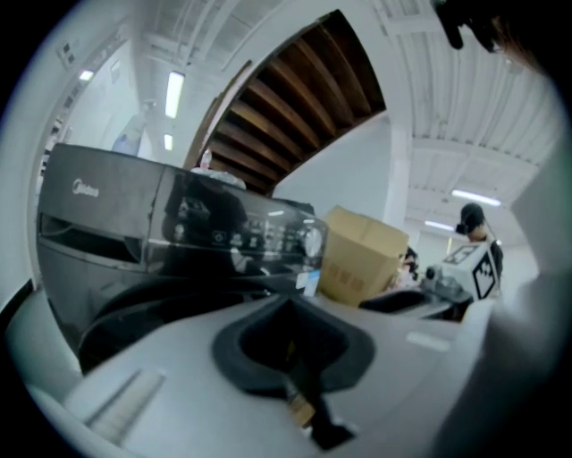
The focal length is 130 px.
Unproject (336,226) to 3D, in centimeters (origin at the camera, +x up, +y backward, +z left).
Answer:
(1.6, -83.6, -31.9)

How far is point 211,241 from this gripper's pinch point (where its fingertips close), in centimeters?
12.7

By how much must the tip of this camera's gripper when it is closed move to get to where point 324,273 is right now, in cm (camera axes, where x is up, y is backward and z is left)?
(-24.2, -74.7, -24.5)

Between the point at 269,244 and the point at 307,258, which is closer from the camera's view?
the point at 269,244

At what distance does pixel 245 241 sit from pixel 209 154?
1216mm

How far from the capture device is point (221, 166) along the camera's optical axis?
1649mm

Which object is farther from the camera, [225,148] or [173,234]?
[225,148]

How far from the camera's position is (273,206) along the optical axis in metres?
0.22

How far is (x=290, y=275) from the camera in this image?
0.919 ft

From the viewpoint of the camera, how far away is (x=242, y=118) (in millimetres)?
1103

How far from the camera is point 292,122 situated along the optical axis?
1.24 m

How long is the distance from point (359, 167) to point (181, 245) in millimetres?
1780

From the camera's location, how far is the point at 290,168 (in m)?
1.95

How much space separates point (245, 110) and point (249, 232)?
1505 mm

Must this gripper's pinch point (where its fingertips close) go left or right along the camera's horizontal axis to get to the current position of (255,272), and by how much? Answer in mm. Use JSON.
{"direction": "left", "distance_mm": 62}

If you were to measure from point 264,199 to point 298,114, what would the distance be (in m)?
1.66

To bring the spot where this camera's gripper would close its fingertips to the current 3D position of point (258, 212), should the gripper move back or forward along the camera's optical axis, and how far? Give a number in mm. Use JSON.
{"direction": "forward", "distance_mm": 96}

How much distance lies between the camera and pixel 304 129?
137.3cm

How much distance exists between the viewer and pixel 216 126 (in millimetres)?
1086

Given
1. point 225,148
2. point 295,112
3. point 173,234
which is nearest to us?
point 173,234

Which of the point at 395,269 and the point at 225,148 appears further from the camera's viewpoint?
the point at 225,148

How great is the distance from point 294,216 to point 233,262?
140 mm

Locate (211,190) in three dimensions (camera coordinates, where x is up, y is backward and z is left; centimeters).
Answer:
(5.1, -15.6, 9.7)

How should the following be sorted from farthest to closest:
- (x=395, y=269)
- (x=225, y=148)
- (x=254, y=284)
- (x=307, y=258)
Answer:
(x=225, y=148)
(x=395, y=269)
(x=307, y=258)
(x=254, y=284)

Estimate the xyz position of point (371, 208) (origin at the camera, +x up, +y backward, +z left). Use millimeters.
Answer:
(224, -1324, -923)

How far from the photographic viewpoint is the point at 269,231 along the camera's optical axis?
22.5cm

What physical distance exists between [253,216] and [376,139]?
6.170 ft
